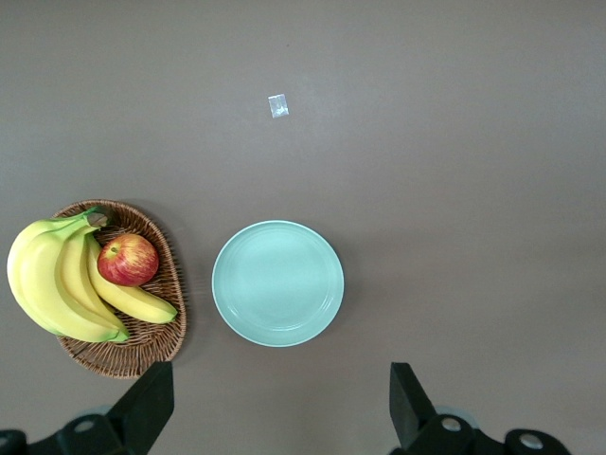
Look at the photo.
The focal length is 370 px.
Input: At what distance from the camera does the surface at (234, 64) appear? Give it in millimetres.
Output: 522
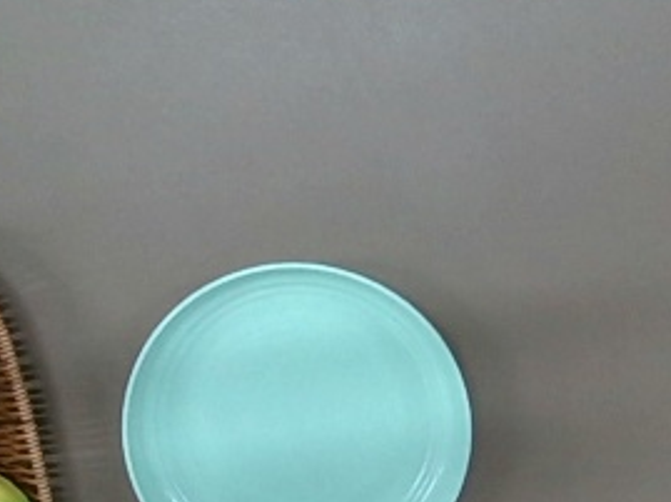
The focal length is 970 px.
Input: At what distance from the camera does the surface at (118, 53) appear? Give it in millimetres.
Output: 549
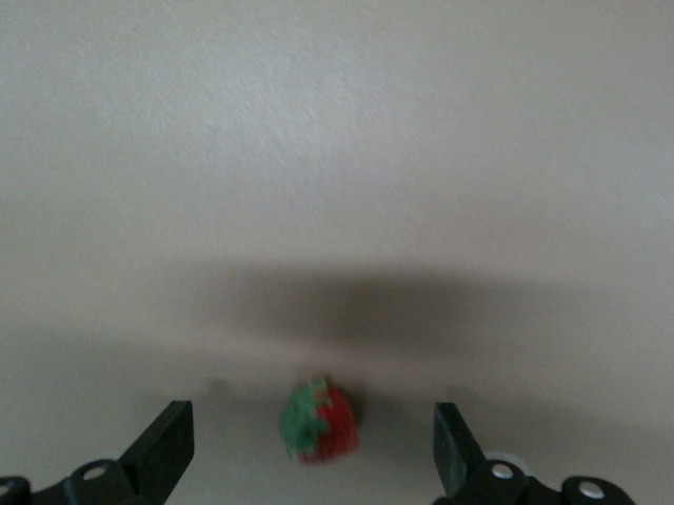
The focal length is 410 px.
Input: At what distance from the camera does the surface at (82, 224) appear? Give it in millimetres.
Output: 173
